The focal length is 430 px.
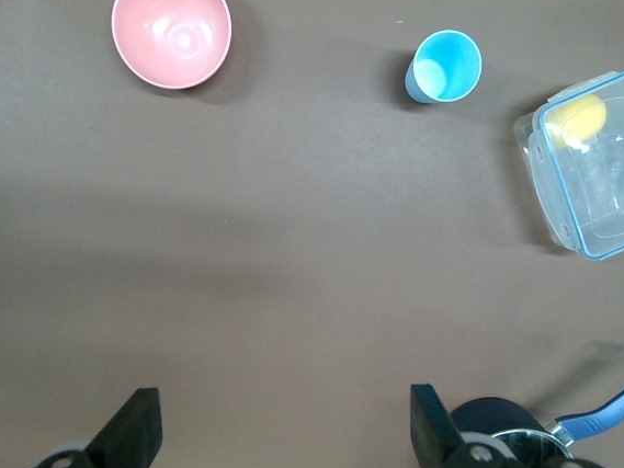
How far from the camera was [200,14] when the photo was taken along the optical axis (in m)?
0.513

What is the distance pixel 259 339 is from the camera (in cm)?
59.0

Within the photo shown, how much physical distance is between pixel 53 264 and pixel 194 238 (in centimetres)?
19.5

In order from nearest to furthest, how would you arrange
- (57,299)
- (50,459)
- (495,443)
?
(50,459), (495,443), (57,299)

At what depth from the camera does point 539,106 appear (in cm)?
55.0

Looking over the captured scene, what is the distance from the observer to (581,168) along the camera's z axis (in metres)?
0.516

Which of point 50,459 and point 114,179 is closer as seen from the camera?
point 50,459

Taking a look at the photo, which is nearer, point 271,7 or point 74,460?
point 74,460

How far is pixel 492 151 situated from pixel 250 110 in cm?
32.2

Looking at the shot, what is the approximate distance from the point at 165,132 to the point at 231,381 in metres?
0.353

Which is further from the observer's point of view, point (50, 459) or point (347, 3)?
point (347, 3)

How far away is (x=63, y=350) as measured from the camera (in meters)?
0.586

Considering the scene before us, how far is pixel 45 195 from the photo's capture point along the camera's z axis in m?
0.553

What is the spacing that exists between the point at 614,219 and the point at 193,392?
605 millimetres

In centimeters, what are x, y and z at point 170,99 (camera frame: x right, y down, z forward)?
(-18.0, -17.1, 53.9)

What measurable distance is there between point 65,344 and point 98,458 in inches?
22.06

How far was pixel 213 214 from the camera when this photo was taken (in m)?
0.562

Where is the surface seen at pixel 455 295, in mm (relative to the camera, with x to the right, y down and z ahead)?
(200, 85, 587)

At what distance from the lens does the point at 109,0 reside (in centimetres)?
51.9

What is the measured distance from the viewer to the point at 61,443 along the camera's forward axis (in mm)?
608

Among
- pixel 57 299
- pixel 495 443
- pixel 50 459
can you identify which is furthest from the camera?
pixel 57 299

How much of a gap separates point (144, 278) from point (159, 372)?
136 mm

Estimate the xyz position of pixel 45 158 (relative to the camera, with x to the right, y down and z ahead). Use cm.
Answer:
(-34.4, -9.8, 54.6)
